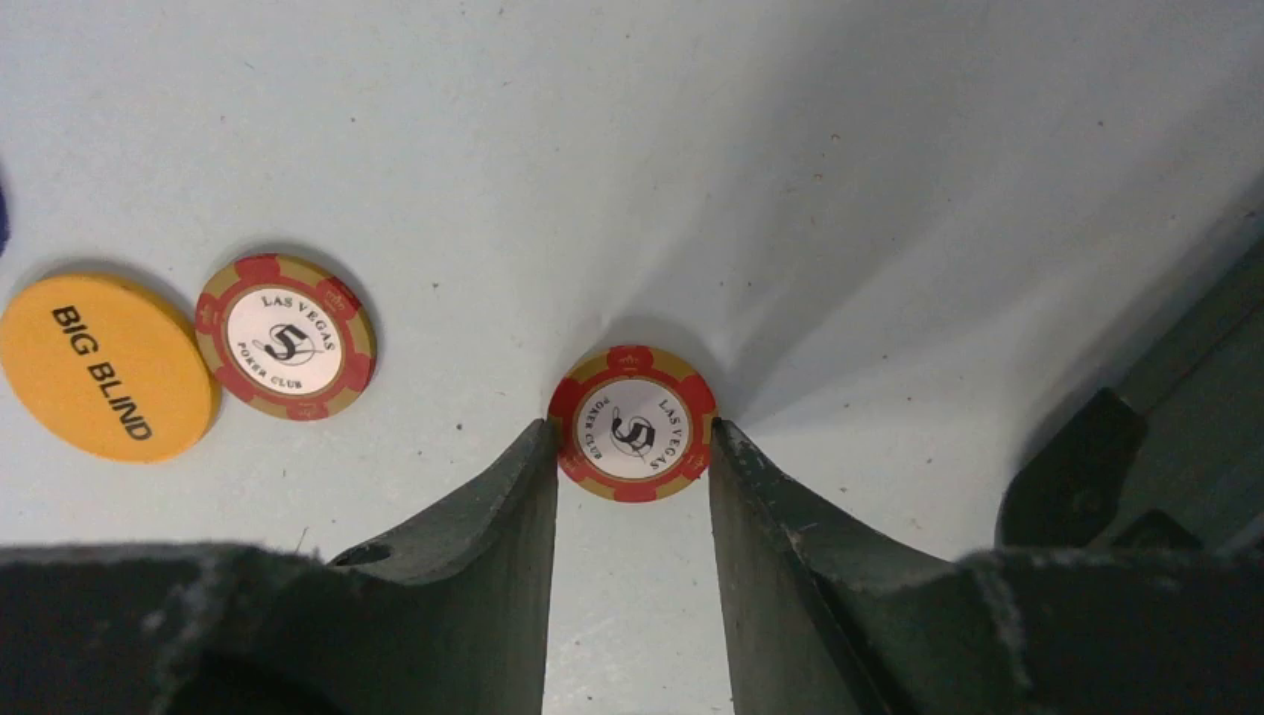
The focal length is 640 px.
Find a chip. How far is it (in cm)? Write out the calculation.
Location: (286, 346)
Edge pixels: (220, 271), (351, 401)
Apparent size = √((351 - 220)² + (401 - 271)²) = 185 px
Actual size ≈ 3.9 cm
Distance from the camera = focal length · actual size / apparent size = 640 · 3.9 / 185 = 13.5 cm
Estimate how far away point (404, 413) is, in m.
0.153
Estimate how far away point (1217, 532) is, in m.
0.105
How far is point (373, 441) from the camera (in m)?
0.157
